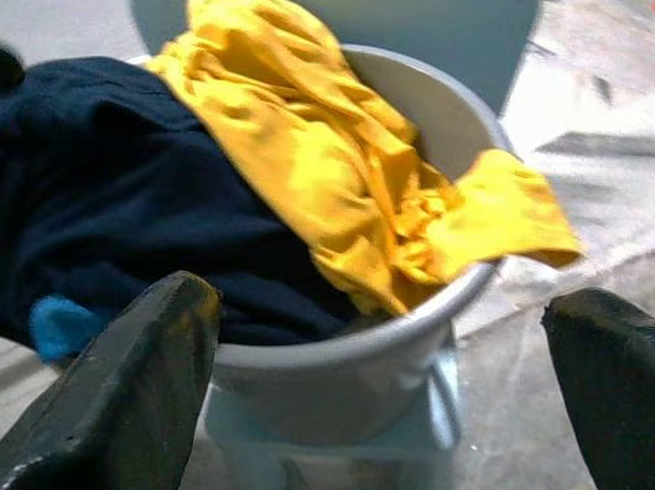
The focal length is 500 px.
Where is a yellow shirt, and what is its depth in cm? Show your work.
Position in the image: (317, 144)
Edge pixels: (168, 44), (476, 261)
Apparent size = sqrt((476 - 168)**2 + (261 - 44)**2) = 377 px
Actual size ~ 26.4 cm
Depth = focal length * actual size / apparent size = 500 * 26.4 / 377 = 35.0 cm
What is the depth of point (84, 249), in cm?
26.7
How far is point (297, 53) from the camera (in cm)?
39.0
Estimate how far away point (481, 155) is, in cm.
37.3
